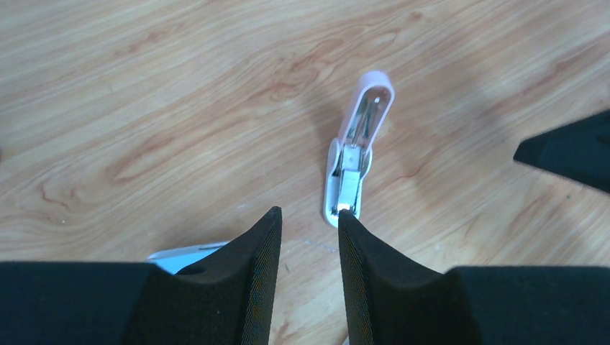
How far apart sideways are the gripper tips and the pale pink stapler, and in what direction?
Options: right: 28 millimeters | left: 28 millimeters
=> right: 28 millimeters
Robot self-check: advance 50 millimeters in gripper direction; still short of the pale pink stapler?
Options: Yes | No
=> Yes
